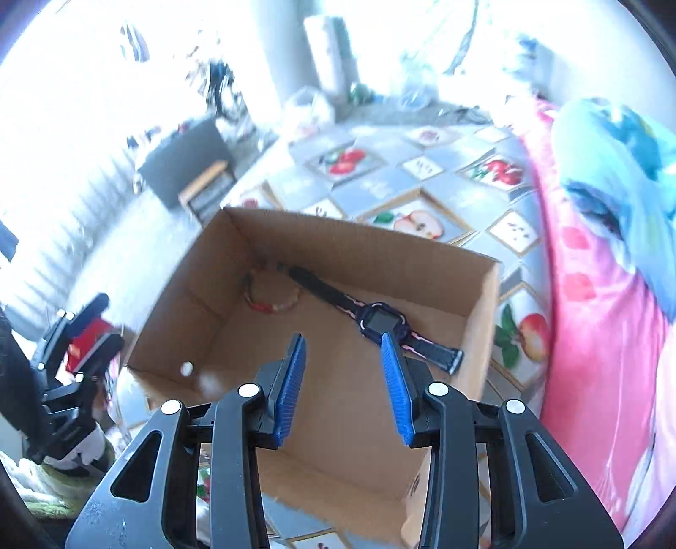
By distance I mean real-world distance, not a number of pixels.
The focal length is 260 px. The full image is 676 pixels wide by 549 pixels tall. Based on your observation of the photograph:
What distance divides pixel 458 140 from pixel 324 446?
0.64 metres

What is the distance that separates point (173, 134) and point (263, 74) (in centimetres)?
71.1

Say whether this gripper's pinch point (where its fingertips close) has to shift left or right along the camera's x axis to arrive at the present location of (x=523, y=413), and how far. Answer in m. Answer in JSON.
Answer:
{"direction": "right", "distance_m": 0.053}

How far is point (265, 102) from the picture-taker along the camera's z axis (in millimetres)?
1483

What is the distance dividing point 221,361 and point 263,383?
0.966ft

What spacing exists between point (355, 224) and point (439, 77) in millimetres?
1924

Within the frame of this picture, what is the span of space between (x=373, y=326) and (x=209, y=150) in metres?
1.51

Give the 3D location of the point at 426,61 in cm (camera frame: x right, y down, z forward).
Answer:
(56.7, -153.2, 128.7)

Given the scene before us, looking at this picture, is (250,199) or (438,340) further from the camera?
(250,199)

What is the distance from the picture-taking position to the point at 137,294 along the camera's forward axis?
1.10 meters

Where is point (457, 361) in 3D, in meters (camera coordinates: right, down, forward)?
(0.119, 0.088, 0.249)

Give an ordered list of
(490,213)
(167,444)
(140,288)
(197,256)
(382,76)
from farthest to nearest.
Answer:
(382,76) > (140,288) > (490,213) > (197,256) > (167,444)

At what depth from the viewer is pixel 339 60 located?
143.3 cm

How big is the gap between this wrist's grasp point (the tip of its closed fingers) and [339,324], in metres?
0.20

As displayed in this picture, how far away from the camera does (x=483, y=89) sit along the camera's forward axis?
1.31 meters

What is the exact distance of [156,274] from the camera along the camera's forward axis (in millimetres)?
1139

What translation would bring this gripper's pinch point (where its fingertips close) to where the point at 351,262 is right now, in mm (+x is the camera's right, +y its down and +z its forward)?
(6, -55, 183)

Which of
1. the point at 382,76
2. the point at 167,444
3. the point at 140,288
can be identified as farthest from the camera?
the point at 382,76

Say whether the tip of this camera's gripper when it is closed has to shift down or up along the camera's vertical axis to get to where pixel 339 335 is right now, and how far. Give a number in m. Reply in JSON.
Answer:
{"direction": "down", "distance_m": 0.035}

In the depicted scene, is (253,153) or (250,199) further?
(253,153)

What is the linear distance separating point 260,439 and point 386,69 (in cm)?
201.1

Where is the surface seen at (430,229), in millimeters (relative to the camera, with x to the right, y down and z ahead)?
(132, -76, 385)

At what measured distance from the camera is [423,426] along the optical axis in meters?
0.07

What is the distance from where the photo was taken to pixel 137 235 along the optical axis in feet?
4.51

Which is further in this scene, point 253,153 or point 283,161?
point 253,153

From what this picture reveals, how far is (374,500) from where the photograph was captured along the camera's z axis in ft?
0.66

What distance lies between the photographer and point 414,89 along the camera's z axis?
4.696 ft
